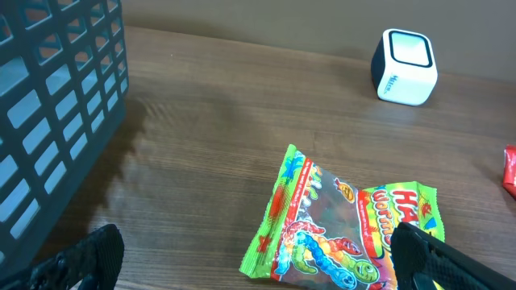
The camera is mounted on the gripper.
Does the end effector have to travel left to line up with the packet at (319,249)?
no
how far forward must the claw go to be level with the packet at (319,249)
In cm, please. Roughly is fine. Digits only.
8
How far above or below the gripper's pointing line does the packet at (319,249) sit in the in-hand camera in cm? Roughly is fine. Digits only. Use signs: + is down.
9
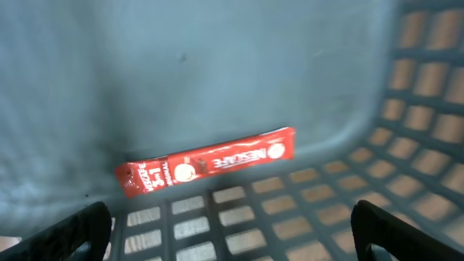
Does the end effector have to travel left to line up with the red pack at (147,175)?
yes
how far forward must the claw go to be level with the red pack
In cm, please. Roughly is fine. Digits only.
9
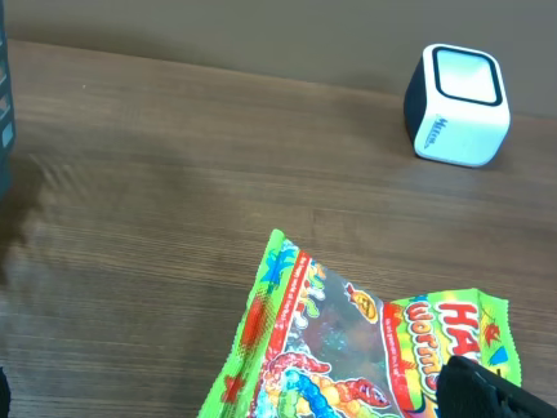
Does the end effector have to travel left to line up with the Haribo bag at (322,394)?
no
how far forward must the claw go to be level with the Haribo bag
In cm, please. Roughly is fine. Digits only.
8
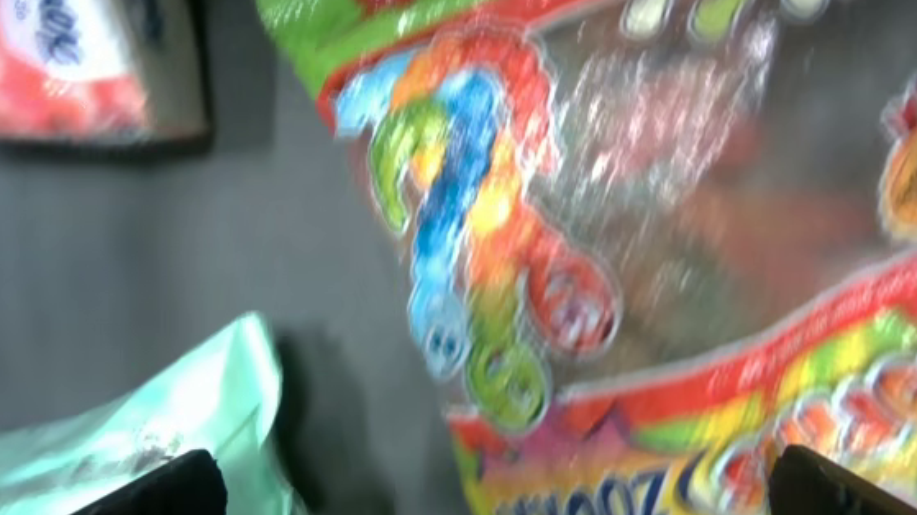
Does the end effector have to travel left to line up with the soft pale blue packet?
yes
